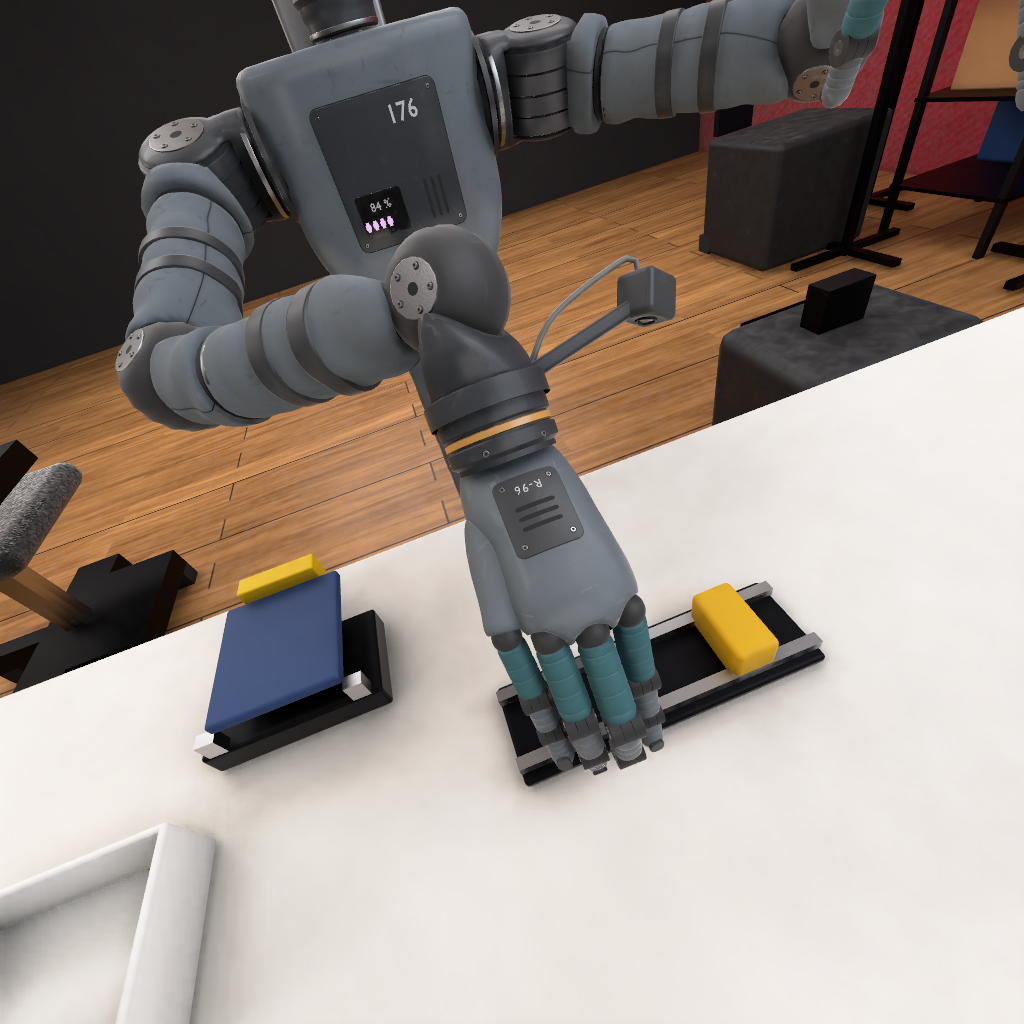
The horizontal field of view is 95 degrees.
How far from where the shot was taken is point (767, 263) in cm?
242.4

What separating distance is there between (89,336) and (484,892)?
224.14 inches

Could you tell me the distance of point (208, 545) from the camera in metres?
1.84

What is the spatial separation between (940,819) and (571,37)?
2.241ft

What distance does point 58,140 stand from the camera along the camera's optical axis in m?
3.38

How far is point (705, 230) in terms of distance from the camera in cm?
274.0

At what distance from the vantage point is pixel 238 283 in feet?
1.37

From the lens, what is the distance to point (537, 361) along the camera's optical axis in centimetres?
23.9

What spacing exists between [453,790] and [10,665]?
1970mm

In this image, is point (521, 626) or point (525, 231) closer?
point (521, 626)

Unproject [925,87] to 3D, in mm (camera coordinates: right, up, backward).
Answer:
(1815, 1863, -2045)

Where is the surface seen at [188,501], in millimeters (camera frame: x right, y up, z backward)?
(-1460, 47, -2102)

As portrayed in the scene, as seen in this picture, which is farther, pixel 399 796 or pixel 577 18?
pixel 577 18

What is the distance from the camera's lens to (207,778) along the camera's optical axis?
35.7 centimetres

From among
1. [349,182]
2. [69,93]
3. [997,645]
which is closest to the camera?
[997,645]

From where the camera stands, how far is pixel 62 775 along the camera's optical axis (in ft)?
1.27

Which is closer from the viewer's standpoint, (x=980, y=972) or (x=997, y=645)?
(x=980, y=972)

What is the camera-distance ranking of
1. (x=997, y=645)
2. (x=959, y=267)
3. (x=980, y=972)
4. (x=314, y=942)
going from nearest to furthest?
1. (x=980, y=972)
2. (x=314, y=942)
3. (x=997, y=645)
4. (x=959, y=267)

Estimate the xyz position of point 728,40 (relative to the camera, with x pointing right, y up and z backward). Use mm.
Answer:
(191, 417, -412)

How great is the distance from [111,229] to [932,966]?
5.53m

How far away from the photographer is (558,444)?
5.928ft

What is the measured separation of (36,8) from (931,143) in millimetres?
5705

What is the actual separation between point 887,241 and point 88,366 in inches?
228.32
